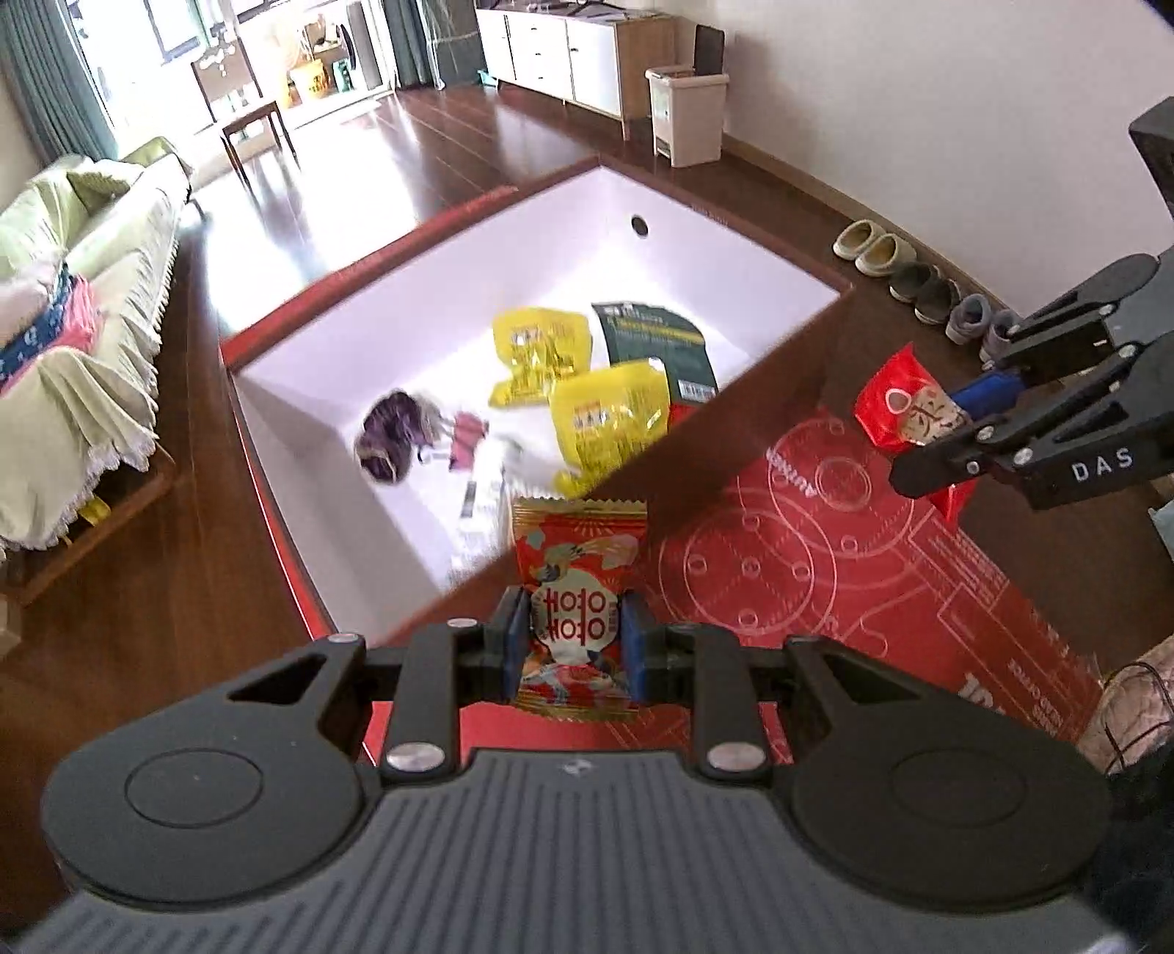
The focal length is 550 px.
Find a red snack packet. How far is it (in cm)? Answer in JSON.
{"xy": [577, 548], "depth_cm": 15.2}
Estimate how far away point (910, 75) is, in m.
1.090
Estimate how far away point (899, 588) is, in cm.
30.3
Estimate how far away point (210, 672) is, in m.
0.957
